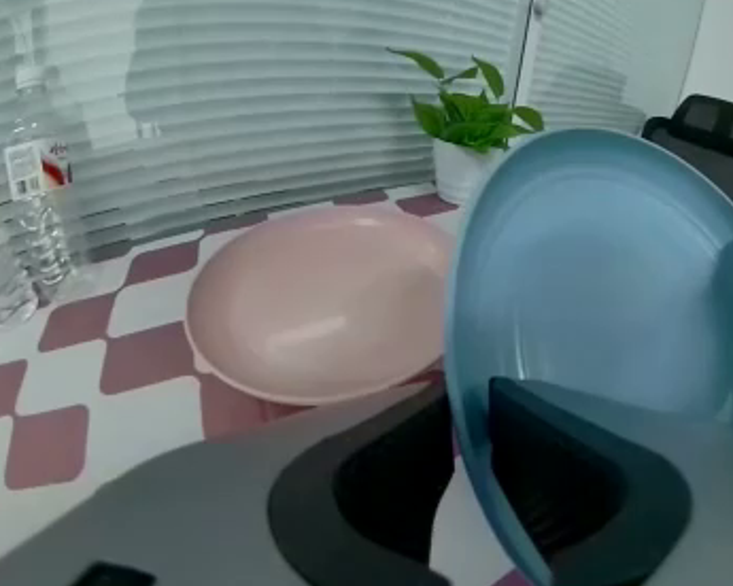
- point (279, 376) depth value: 246 millimeters.
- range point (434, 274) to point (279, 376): 166 millimeters.
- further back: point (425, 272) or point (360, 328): Point (425, 272).
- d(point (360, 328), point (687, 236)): 252 millimeters.
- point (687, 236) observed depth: 126 millimeters.
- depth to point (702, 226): 123 millimeters.
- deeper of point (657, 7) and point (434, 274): Point (657, 7).
